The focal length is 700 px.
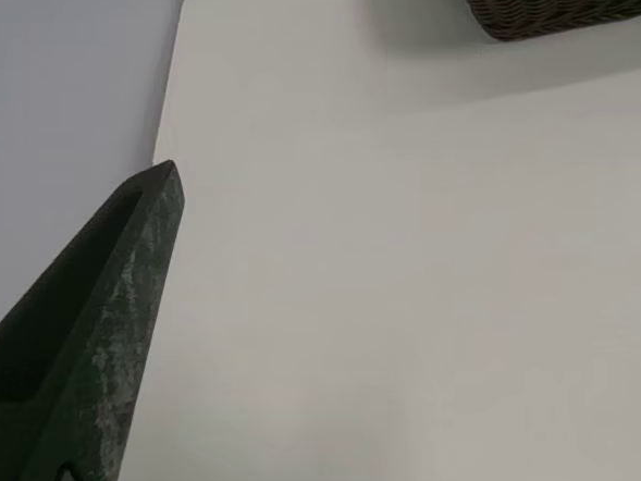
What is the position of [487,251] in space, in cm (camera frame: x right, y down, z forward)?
(9.5, 0.6, 39.3)

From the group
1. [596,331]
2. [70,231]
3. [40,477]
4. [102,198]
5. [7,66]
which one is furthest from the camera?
[102,198]

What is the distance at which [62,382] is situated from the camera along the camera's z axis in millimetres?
80

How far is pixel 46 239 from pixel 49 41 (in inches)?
4.93

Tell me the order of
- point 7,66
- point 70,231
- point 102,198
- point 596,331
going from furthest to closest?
point 102,198, point 70,231, point 7,66, point 596,331

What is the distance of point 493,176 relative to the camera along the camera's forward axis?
0.419m

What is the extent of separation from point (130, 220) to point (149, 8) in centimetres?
51.1

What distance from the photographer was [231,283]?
44.1cm

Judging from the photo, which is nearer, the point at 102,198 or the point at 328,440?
the point at 328,440

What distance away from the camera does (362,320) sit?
15.64 inches

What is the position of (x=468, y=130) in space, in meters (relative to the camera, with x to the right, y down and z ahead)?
(0.096, -0.071, 0.443)

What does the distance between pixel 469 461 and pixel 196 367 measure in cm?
16.7

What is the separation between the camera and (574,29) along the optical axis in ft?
1.507

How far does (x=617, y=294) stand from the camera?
0.355 m

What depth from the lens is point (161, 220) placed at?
0.116 meters

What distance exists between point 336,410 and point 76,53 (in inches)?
11.28

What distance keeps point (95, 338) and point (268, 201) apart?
381 mm

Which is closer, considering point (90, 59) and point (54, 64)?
point (54, 64)

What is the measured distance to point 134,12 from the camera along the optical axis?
21.59 inches

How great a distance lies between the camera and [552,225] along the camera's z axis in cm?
38.8

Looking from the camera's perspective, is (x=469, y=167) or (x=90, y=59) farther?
(x=90, y=59)

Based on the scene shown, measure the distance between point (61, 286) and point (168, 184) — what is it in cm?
3.1

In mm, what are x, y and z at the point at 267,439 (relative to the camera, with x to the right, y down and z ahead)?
(-27, 104, 379)
